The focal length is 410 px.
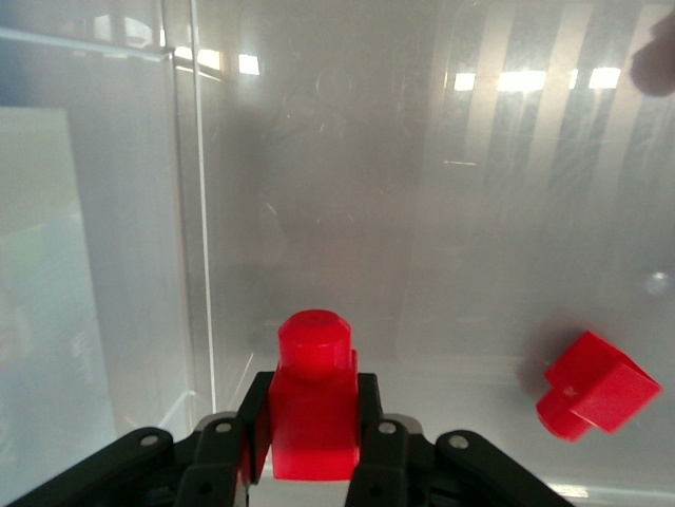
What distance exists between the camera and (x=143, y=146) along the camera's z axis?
0.205 m

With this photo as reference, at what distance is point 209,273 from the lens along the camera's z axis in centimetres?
22.8

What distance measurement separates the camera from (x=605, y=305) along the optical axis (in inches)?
8.93

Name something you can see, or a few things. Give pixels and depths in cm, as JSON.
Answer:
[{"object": "red block", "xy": [313, 396], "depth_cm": 13.8}]

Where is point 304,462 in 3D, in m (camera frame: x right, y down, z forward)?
(-0.013, 0.071, 0.142)

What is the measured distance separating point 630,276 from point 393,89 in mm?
162

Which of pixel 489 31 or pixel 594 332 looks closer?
pixel 489 31

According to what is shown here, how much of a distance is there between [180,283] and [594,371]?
0.229 meters

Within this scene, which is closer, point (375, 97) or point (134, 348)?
point (375, 97)

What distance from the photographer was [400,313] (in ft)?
0.763

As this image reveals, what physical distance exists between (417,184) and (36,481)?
0.274m

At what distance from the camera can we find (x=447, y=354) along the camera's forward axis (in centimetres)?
24.1

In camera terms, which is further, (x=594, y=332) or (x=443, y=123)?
(x=594, y=332)

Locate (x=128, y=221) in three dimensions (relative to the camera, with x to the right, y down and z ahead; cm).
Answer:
(-11.5, -2.0, 21.9)

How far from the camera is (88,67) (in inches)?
7.58

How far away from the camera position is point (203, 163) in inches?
8.14

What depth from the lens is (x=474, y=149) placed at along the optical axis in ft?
0.656

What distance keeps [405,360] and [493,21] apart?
0.591 ft
